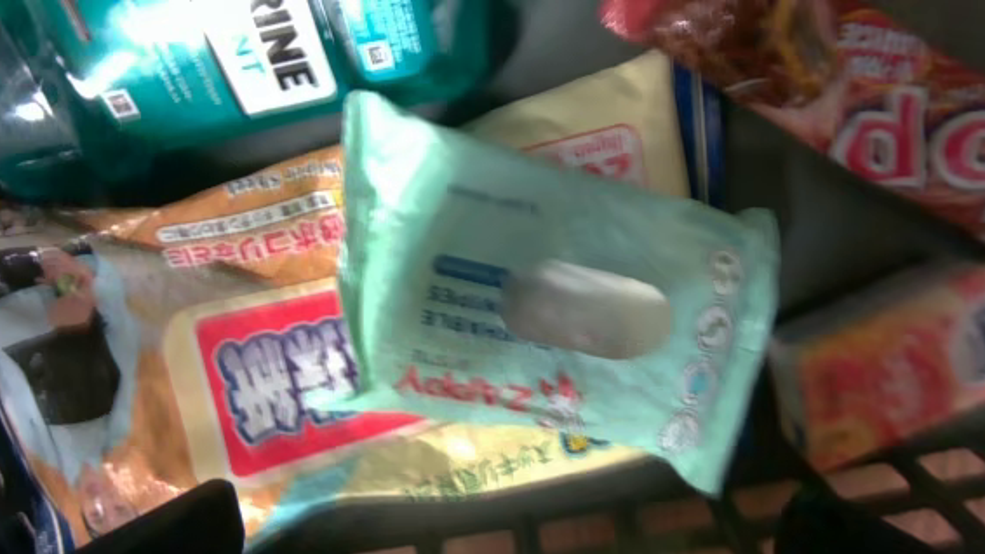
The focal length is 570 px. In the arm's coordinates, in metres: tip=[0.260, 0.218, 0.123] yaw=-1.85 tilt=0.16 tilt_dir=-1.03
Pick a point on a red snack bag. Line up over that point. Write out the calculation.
Red snack bag: pixel (921, 121)
Going straight down, the gripper lands at: (480, 373)
Offset right in the picture ~ 0.130 m
Offset up in the picture ~ 0.064 m
Picture right, in the arm's axes = (cos(yaw), sin(yaw)) = (cos(-1.85), sin(-1.85)) = (-0.276, -0.961)
Picture up, in the arm's axes = (-sin(yaw), cos(yaw)) = (0.961, -0.276)
Move = offset right * picture right + offset up * picture up = 0.130 * (-0.276, -0.961) + 0.064 * (0.961, -0.276) = (0.026, -0.143) m
Target = tip + move = (0.260, 0.218) + (0.026, -0.143) = (0.286, 0.075) m
Length of the move = sqrt(0.026**2 + (-0.143)**2) = 0.145 m
Lined up before the move (within 0.02 m)? 0.145 >= 0.02, so no
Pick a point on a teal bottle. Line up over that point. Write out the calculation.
Teal bottle: pixel (207, 70)
Going straight down, the gripper lands at: (480, 373)
Offset right in the picture ~ -0.064 m
Offset up in the picture ~ 0.073 m
Picture right, in the arm's axes = (cos(yaw), sin(yaw)) = (cos(-1.85), sin(-1.85)) = (-0.276, -0.961)
Picture up, in the arm's axes = (-sin(yaw), cos(yaw)) = (0.961, -0.276)
Move = offset right * picture right + offset up * picture up = -0.064 * (-0.276, -0.961) + 0.073 * (0.961, -0.276) = (0.088, 0.041) m
Target = tip + move = (0.260, 0.218) + (0.088, 0.041) = (0.348, 0.259) m
Length of the move = sqrt(0.088**2 + 0.041**2) = 0.097 m
Lined up before the move (within 0.02 m)? 0.097 >= 0.02, so no
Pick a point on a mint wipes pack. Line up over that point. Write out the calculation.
Mint wipes pack: pixel (545, 314)
Going straight down, the gripper lands at: (480, 373)
Offset right in the picture ~ 0.016 m
Offset up in the picture ~ 0.015 m
Picture right, in the arm's axes = (cos(yaw), sin(yaw)) = (cos(-1.85), sin(-1.85)) = (-0.276, -0.961)
Picture up, in the arm's axes = (-sin(yaw), cos(yaw)) = (0.961, -0.276)
Move = offset right * picture right + offset up * picture up = 0.016 * (-0.276, -0.961) + 0.015 * (0.961, -0.276) = (0.010, -0.020) m
Target = tip + move = (0.260, 0.218) + (0.010, -0.020) = (0.270, 0.198) m
Length of the move = sqrt(0.010**2 + (-0.020)**2) = 0.022 m
Lined up before the move (within 0.02 m)? 0.022 >= 0.02, so no
